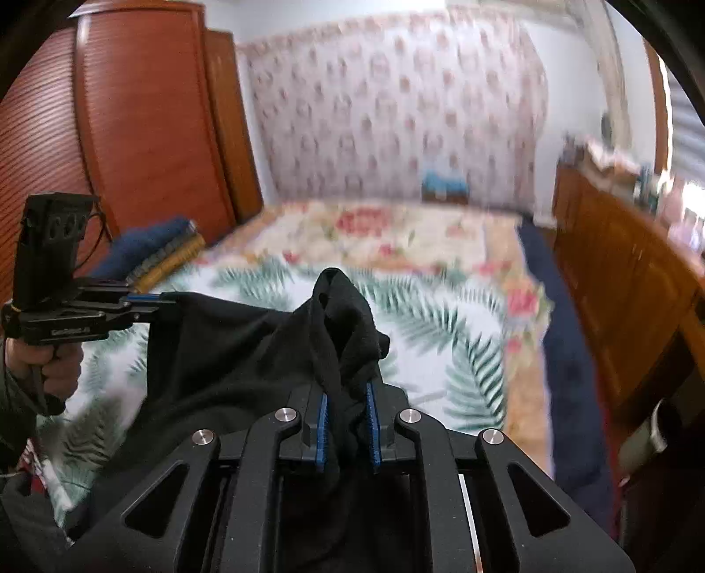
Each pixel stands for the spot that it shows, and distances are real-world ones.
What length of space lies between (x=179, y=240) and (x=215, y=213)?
3.075 ft

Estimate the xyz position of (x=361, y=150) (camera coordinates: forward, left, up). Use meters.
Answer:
(1.858, -0.125, 1.071)

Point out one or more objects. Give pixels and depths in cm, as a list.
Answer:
- floral bedspread (396, 233): 109.6 cm
- palm-leaf blanket (445, 344): 25.4 cm
- wooden wardrobe (145, 132): 75.8 cm

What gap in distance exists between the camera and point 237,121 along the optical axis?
1739 mm

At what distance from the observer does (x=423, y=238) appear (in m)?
1.04

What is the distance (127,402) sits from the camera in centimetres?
22.9

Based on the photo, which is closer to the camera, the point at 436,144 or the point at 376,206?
the point at 376,206

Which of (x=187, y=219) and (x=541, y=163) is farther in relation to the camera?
(x=541, y=163)

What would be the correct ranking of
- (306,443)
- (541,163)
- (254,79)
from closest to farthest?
(306,443)
(541,163)
(254,79)

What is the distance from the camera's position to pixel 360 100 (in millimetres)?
1615

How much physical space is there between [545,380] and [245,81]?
8.726ft

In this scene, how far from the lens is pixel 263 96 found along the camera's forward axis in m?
1.76

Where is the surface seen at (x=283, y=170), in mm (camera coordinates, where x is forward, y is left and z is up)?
(2149, 535, 1056)

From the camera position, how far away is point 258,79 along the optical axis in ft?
5.48

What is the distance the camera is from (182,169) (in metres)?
1.01

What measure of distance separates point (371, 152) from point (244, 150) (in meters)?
1.03

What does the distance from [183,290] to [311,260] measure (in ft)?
1.99

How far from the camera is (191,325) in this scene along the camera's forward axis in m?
0.19
